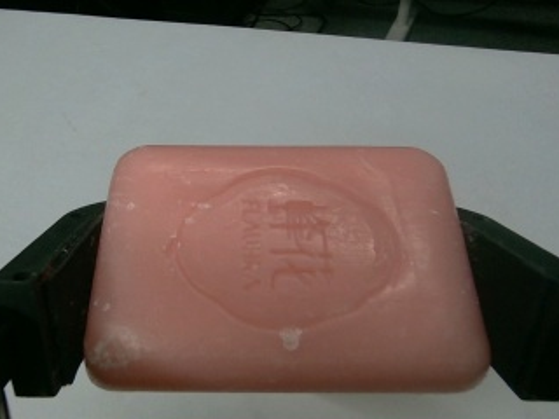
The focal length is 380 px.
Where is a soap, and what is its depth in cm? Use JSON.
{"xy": [283, 280], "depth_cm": 7.2}
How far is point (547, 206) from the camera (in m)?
0.225
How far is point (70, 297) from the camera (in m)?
0.073
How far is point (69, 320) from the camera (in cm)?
7.2
